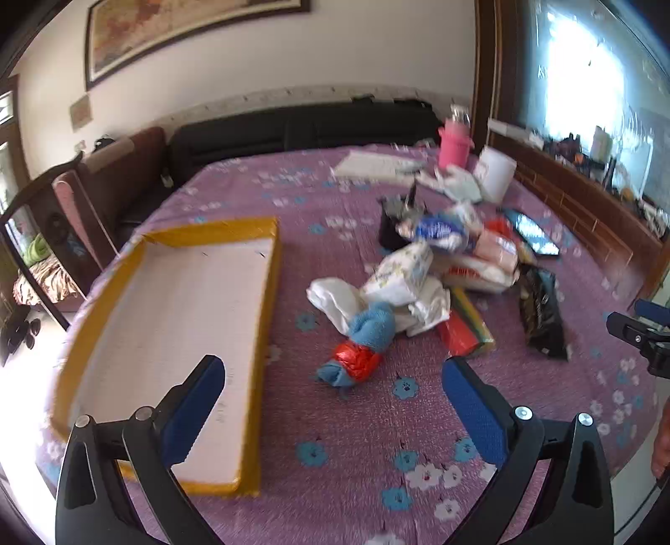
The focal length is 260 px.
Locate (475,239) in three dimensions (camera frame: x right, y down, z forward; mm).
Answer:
(180, -54, 290)

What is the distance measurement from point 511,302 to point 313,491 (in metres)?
0.30

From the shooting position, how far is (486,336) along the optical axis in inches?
8.36

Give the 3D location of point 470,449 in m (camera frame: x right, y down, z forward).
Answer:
(0.109, 0.134, 0.152)

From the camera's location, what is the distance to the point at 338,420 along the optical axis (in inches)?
7.17

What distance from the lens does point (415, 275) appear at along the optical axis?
0.21 metres

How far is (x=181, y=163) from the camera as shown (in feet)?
4.37

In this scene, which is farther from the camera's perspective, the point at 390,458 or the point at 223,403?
the point at 223,403

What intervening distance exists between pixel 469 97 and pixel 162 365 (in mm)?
2237

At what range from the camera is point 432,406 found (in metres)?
0.18

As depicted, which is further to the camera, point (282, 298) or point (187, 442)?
point (282, 298)

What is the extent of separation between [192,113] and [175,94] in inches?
9.20

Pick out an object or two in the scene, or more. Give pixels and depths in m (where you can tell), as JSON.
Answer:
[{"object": "purple flowered cloth", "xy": [377, 461], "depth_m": 0.155}, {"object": "empty yellow-rimmed tray", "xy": [176, 327], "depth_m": 0.242}, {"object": "pink pack", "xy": [496, 247], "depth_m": 0.268}, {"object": "dark sofa", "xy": [292, 130], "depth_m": 1.349}, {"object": "blue-white pack", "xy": [440, 231], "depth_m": 0.251}, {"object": "red band", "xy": [358, 362]}]

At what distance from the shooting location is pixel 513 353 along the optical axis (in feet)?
0.70

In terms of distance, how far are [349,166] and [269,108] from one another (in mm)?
1263

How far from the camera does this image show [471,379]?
81 millimetres

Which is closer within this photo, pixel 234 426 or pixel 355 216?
pixel 234 426

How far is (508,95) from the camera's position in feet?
3.10
